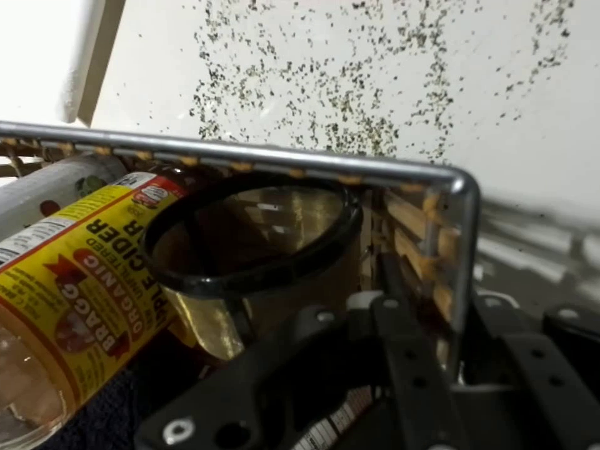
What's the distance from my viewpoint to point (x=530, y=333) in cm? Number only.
10.2
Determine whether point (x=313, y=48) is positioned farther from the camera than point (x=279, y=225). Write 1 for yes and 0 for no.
0
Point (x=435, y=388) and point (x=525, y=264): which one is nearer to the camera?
point (x=435, y=388)
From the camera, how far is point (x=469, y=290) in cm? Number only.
11.7
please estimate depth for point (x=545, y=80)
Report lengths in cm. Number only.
16.6
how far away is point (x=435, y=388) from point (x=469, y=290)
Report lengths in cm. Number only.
4.0
